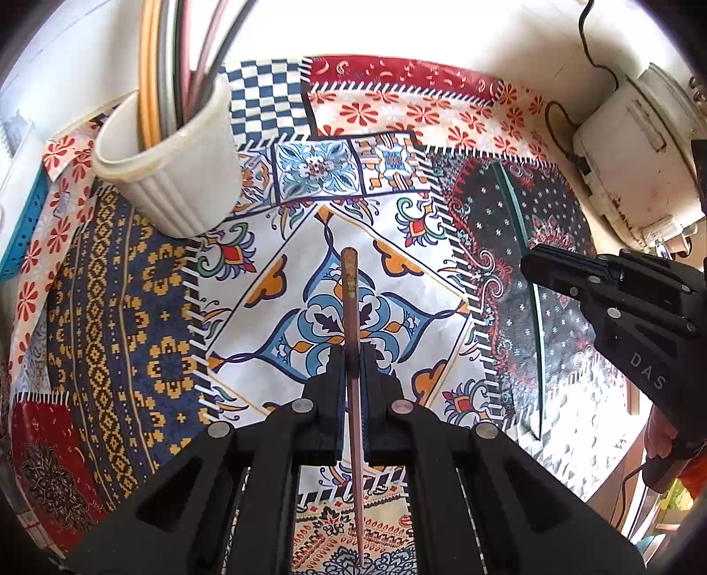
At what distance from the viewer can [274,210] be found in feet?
0.62

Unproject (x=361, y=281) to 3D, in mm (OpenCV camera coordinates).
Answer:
(5, -3, 188)

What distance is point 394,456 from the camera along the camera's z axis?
64 mm

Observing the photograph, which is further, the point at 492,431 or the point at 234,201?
the point at 234,201

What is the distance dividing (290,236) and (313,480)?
6.70 inches

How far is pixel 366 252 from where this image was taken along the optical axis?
195 millimetres

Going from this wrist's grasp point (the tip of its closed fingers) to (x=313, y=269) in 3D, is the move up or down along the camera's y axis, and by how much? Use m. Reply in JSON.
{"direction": "up", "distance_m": 0.045}

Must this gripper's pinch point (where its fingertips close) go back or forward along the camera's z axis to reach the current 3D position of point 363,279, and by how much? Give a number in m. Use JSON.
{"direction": "forward", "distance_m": 0.058}

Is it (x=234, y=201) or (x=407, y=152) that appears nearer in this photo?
(x=234, y=201)

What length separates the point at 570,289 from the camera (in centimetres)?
10.4

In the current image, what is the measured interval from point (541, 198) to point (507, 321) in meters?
0.17

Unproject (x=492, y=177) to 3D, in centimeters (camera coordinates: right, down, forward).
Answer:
(14.6, -11.3, 24.5)

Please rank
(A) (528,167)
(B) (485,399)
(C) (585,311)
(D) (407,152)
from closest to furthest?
1. (C) (585,311)
2. (B) (485,399)
3. (D) (407,152)
4. (A) (528,167)

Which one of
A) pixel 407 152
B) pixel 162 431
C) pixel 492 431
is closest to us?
pixel 492 431

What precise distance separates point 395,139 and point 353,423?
23.4cm

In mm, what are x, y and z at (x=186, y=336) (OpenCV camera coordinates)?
(-113, 35, 156)

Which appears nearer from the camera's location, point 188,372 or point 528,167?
point 188,372

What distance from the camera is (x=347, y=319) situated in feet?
0.41

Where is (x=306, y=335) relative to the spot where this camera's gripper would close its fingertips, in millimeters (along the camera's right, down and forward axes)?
(-30, -2, 42)

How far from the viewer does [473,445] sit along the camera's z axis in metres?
0.06

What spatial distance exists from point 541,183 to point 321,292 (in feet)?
0.98

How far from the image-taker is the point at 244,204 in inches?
7.43

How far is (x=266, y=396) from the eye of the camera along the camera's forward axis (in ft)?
0.51

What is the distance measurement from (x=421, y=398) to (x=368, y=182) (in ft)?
0.56

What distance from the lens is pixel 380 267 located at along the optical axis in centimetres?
19.3

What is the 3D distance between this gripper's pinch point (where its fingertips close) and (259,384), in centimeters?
7.2

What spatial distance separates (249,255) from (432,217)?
146mm
